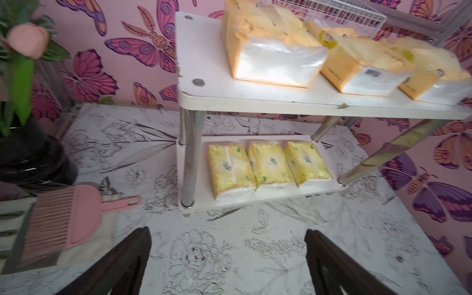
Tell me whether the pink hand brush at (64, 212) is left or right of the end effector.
Left.
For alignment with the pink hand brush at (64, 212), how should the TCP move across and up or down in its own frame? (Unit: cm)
Left: 34.1 cm, down: 18.5 cm.
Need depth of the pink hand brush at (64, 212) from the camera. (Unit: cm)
34.4 cm.
